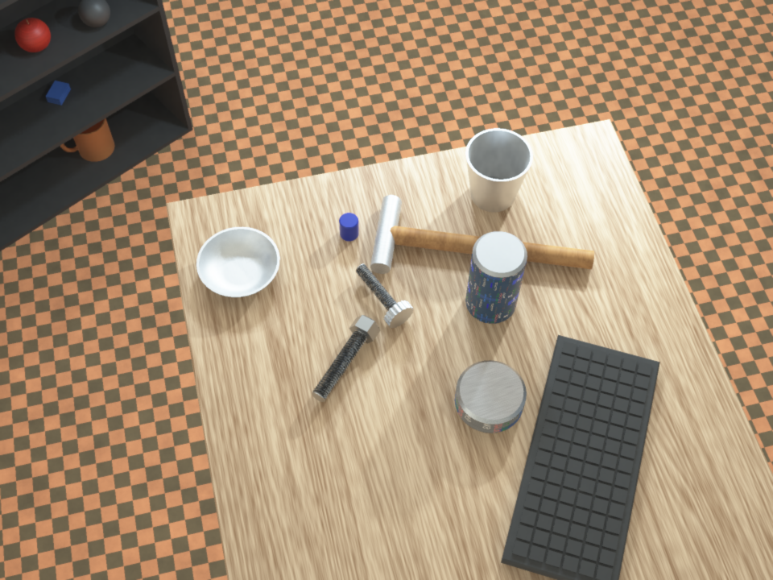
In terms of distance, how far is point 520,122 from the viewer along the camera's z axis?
267.2 cm

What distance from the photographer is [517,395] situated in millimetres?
1232

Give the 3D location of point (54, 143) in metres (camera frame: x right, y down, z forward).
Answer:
(-0.758, -0.334, 2.343)

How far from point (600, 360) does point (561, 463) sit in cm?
14.9

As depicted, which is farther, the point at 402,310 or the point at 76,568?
the point at 76,568

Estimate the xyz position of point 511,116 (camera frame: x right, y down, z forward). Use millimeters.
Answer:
(327, -454, 2683)

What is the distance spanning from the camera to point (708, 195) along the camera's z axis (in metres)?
2.56

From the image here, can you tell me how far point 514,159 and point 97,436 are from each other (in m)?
1.24

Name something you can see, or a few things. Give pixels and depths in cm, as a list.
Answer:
- bowl (237, 262): 136.3 cm

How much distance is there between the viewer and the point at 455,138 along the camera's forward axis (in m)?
2.64

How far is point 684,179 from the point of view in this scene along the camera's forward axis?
2582mm

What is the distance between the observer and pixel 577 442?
4.004ft

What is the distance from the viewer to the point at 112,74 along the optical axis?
2.45m

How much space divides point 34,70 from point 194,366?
116.8 cm

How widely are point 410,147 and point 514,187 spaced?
129.5 cm

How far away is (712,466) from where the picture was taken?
1224 millimetres

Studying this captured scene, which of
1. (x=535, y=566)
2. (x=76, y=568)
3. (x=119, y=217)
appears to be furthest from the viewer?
(x=119, y=217)

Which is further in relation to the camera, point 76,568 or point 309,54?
point 309,54
